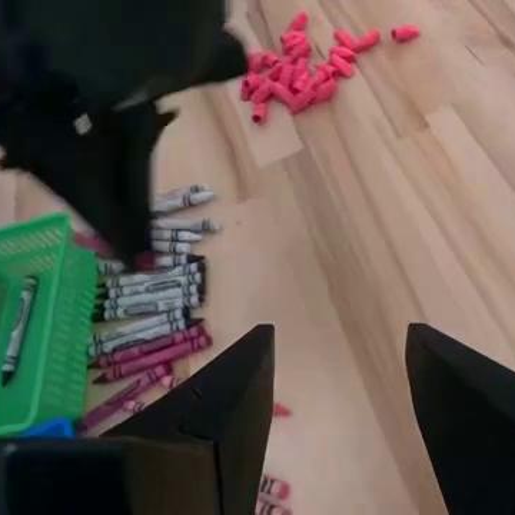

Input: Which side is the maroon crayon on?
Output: left
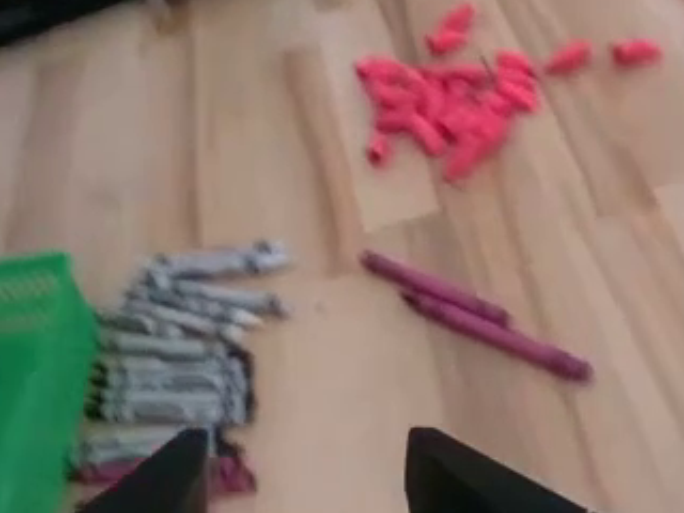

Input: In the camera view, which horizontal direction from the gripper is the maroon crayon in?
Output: right
